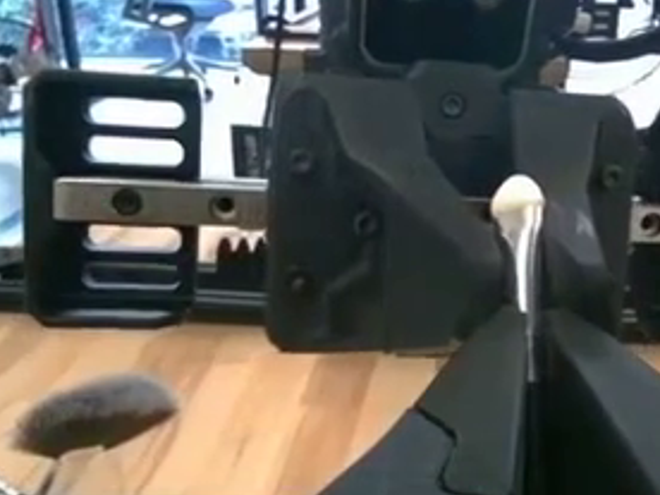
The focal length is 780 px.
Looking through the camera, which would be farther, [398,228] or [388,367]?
[388,367]

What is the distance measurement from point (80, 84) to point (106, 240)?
0.037 m

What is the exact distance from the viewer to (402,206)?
0.454ft

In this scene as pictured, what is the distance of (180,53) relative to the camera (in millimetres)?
4512

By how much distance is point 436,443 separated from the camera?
0.224 feet

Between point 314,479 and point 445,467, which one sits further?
point 314,479

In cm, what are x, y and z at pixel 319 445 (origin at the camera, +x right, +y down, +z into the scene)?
(-0.4, 12.5, 50.2)

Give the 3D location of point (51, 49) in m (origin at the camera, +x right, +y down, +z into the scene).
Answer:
(-1.479, -1.083, 4.477)

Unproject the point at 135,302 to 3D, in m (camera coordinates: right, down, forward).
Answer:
(-0.046, 0.013, 0.201)

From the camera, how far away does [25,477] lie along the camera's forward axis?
0.497 metres

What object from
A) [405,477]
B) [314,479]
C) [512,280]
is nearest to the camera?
[405,477]

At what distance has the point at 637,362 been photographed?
0.274 ft

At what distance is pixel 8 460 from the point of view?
51.3 centimetres

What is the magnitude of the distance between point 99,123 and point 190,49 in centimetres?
448.5

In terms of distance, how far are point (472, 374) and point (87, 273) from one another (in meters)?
0.135

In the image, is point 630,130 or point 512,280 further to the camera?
point 630,130

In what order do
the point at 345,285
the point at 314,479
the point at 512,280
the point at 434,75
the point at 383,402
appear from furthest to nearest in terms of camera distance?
the point at 383,402, the point at 314,479, the point at 434,75, the point at 345,285, the point at 512,280

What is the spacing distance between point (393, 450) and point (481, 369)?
2.0 cm

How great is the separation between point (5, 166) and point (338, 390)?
360.4cm

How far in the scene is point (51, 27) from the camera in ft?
14.631

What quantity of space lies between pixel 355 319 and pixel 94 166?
0.074 metres

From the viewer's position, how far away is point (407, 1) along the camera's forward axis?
19.2 cm

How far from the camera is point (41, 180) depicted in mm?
187
